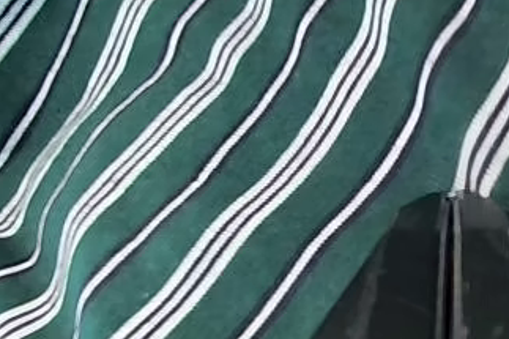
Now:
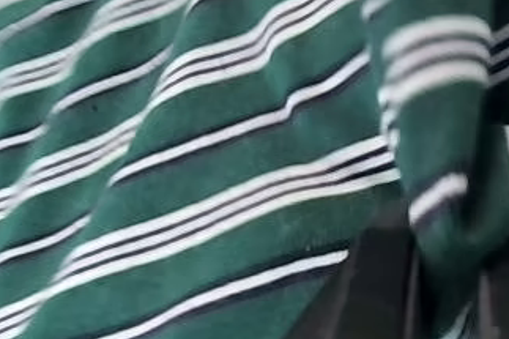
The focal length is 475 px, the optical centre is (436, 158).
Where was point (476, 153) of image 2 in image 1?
moved
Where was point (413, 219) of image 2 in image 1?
moved
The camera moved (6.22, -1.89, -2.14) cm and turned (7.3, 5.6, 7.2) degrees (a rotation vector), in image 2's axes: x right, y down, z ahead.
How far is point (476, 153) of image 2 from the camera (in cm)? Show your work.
In image 1: it moved, so can't triangulate
Depth ~ 7.6 cm
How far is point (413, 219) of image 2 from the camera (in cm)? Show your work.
In image 1: it moved, so can't triangulate
Depth ~ 7.2 cm
